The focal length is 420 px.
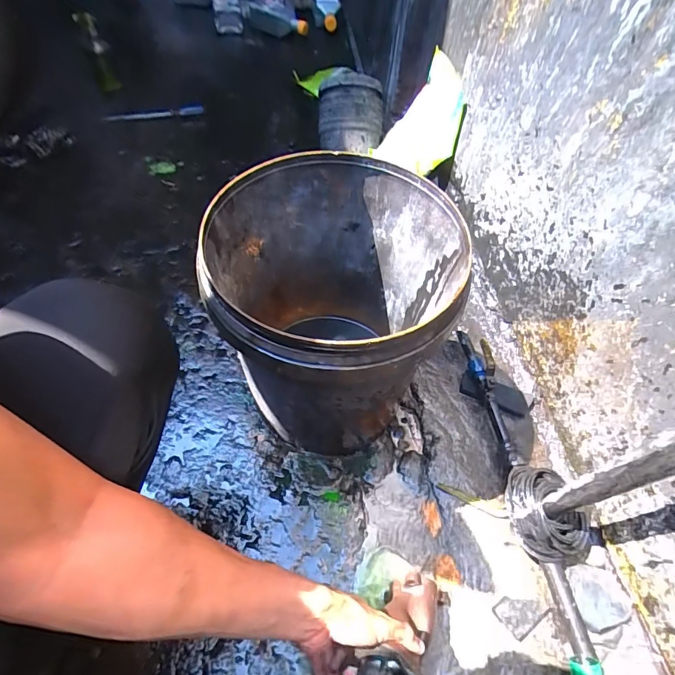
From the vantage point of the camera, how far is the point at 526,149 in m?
0.699

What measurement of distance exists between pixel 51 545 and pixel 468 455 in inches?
23.02

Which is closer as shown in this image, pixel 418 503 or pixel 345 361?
pixel 345 361

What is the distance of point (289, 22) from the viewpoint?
1263 mm

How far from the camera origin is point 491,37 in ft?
2.412

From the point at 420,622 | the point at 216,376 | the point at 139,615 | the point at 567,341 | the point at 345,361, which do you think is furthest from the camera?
the point at 216,376

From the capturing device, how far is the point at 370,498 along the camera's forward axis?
66.0 centimetres

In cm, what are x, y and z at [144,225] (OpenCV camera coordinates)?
(-42.8, -24.9, 93.6)

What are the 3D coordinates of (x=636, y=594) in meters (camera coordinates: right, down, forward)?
(0.403, 0.346, 0.567)

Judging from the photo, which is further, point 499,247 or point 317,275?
point 499,247

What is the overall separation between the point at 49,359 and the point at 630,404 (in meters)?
0.651

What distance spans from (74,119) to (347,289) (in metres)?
0.900

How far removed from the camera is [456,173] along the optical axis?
92.0cm

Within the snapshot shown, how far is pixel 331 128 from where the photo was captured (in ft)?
3.286

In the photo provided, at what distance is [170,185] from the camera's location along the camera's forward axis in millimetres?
998

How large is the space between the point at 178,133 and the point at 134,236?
34.0 cm

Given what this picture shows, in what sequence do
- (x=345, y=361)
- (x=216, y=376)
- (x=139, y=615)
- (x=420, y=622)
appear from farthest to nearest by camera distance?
(x=216, y=376) → (x=420, y=622) → (x=345, y=361) → (x=139, y=615)

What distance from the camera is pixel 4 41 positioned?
3.407 feet

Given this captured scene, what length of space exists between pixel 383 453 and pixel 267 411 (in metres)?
0.211

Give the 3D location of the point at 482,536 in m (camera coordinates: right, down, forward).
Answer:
(0.217, 0.298, 0.631)

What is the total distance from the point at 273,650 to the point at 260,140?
3.690 ft

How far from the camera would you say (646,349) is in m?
0.526

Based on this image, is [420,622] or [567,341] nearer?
[420,622]
